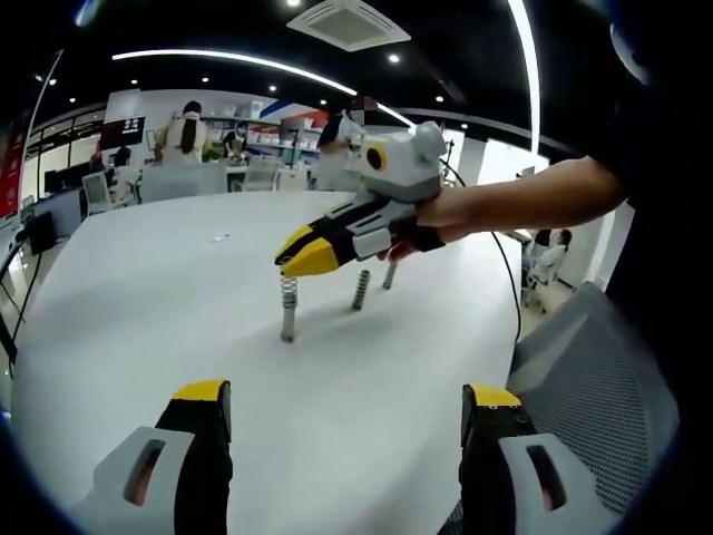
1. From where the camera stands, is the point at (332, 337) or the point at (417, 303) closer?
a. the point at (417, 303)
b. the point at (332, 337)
b. the point at (332, 337)
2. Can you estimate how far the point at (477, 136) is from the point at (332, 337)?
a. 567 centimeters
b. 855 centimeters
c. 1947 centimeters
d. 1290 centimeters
a. 567 centimeters
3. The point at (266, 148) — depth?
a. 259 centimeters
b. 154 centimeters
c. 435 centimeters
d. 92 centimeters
c. 435 centimeters
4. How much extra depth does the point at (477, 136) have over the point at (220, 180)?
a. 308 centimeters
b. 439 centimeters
a. 308 centimeters
